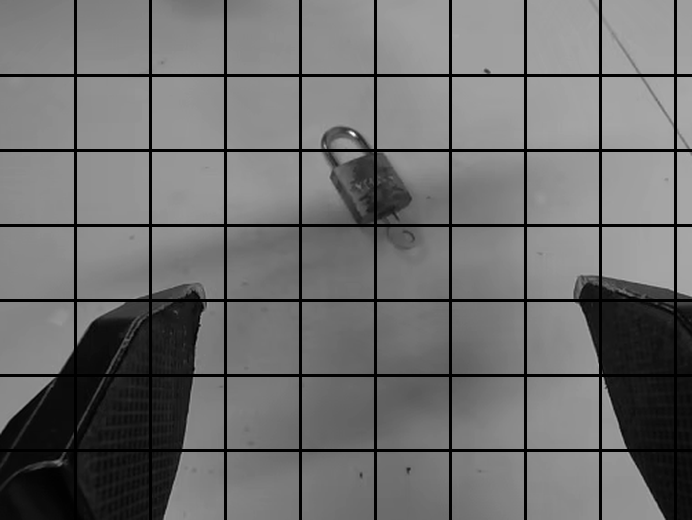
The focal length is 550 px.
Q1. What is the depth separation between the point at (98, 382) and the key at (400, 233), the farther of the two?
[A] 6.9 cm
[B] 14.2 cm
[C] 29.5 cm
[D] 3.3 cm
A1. B

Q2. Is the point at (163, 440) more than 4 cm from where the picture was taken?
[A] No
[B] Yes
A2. B

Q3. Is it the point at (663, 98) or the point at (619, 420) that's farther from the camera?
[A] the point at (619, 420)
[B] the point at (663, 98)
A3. B

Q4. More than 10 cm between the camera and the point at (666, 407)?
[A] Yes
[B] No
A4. B

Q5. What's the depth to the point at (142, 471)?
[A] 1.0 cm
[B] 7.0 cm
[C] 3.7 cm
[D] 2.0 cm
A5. B

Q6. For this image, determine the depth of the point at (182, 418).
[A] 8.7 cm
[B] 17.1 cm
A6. A

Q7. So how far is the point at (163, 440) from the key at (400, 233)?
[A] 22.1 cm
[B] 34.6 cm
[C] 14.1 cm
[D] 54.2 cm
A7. C

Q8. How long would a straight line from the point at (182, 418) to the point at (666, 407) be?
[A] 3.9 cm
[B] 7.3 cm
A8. B

